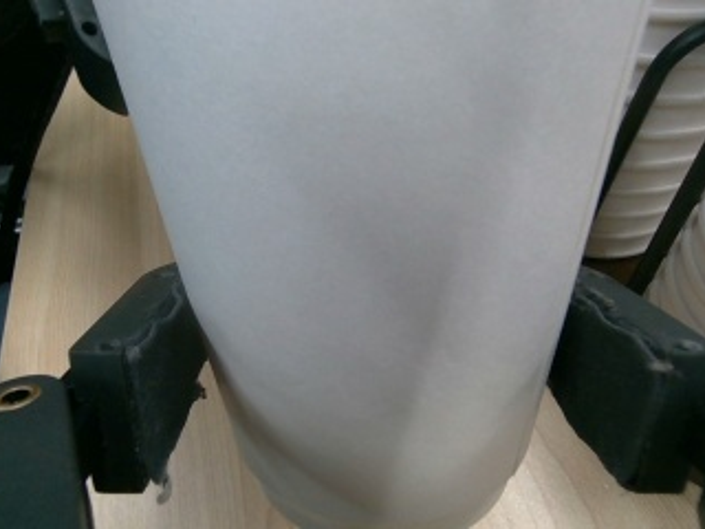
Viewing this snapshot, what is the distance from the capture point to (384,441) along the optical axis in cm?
7.5

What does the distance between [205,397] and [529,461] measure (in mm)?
142

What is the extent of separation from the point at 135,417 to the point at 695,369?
0.255 ft

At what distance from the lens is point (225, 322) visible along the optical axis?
7.0cm

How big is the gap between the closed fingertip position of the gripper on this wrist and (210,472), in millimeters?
134

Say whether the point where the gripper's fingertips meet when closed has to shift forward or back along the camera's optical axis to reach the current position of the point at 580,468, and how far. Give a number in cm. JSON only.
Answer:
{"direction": "forward", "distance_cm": 7.7}

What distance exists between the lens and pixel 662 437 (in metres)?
0.070

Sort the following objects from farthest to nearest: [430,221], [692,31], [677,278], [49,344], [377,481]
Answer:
[49,344] > [677,278] > [692,31] > [377,481] > [430,221]

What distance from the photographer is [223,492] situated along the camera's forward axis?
19.4 centimetres

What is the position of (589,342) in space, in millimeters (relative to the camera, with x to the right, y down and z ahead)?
(39, 13, 80)

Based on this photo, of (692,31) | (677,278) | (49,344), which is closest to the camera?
(692,31)

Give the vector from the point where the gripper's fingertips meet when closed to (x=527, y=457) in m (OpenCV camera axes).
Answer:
(0.066, 0.071, 0.081)

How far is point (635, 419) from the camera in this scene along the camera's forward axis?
0.232 feet

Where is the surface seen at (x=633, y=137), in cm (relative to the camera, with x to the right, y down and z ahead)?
(10.0, -4.5, 17.5)

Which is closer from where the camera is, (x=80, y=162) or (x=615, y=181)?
(x=615, y=181)

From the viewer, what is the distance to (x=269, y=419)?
7.8cm

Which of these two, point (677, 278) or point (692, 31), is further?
point (677, 278)

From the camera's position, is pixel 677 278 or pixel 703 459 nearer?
pixel 703 459

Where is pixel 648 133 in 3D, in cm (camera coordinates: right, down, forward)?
(10.7, -4.7, 17.7)

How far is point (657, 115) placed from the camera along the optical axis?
0.171 m

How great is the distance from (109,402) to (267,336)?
0.024 m

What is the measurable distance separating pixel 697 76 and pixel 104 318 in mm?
187

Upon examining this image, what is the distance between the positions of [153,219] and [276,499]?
0.244 metres

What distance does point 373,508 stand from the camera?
0.280ft

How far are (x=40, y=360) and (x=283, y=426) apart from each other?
0.224 m

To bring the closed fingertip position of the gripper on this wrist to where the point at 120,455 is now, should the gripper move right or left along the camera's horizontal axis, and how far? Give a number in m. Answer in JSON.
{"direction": "left", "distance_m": 0.037}

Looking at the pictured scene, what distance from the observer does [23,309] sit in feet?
0.859
